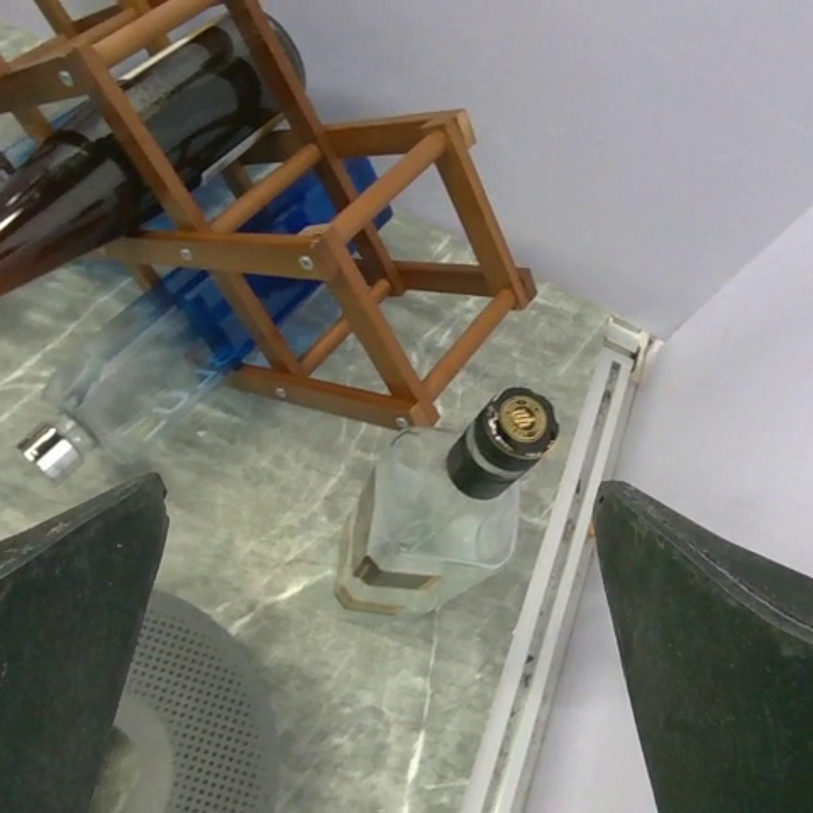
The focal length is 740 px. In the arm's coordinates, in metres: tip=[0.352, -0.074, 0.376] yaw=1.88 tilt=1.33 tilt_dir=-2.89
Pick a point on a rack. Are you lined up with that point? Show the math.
Rack: at (60, 71)
Going straight down, the gripper lands at: (263, 679)
Gap right in the picture ~ -0.135 m
Gap up in the picture ~ 0.253 m
Picture right, in the arm's axes = (cos(yaw), sin(yaw)) = (cos(1.88), sin(1.88)) = (-0.304, 0.953)
Picture up, in the arm's axes = (-sin(yaw), cos(yaw)) = (-0.953, -0.304)
Move = gap right * picture right + gap up * picture up = -0.135 * (-0.304, 0.953) + 0.253 * (-0.953, -0.304) = (-0.200, -0.206) m
Target = tip + move = (0.352, -0.074) + (-0.200, -0.206) = (0.152, -0.280) m
Length of the move = sqrt((-0.200)**2 + (-0.206)**2) = 0.287 m
Lined up (within 0.02 m)? 0.287 >= 0.02, so no
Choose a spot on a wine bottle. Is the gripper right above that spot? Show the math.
Wine bottle: at (75, 199)
Going straight down, the gripper lands at: (263, 679)
Gap right in the picture ~ -0.133 m
Gap up in the picture ~ 0.230 m
Picture right, in the arm's axes = (cos(yaw), sin(yaw)) = (cos(1.88), sin(1.88)) = (-0.304, 0.953)
Picture up, in the arm's axes = (-sin(yaw), cos(yaw)) = (-0.953, -0.304)
Move = gap right * picture right + gap up * picture up = -0.133 * (-0.304, 0.953) + 0.230 * (-0.953, -0.304) = (-0.179, -0.197) m
Target = tip + move = (0.352, -0.074) + (-0.179, -0.197) = (0.173, -0.271) m
Length of the move = sqrt((-0.179)**2 + (-0.197)**2) = 0.266 m
Lined up (within 0.02 m)? 0.266 >= 0.02, so no
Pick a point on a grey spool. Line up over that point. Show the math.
Grey spool: at (193, 737)
Going straight down, the gripper lands at: (263, 679)
Gap right in the picture ~ -0.038 m
Gap up in the picture ~ -0.037 m
Picture right, in the arm's axes = (cos(yaw), sin(yaw)) = (cos(1.88), sin(1.88)) = (-0.304, 0.953)
Picture up, in the arm's axes = (-sin(yaw), cos(yaw)) = (-0.953, -0.304)
Move = gap right * picture right + gap up * picture up = -0.038 * (-0.304, 0.953) + (-0.037) * (-0.953, -0.304) = (0.047, -0.025) m
Target = tip + move = (0.352, -0.074) + (0.047, -0.025) = (0.399, -0.099) m
Length of the move = sqrt(0.047**2 + (-0.025)**2) = 0.053 m
Lined up to begin with (within 0.02 m)? 0.053 >= 0.02, so no
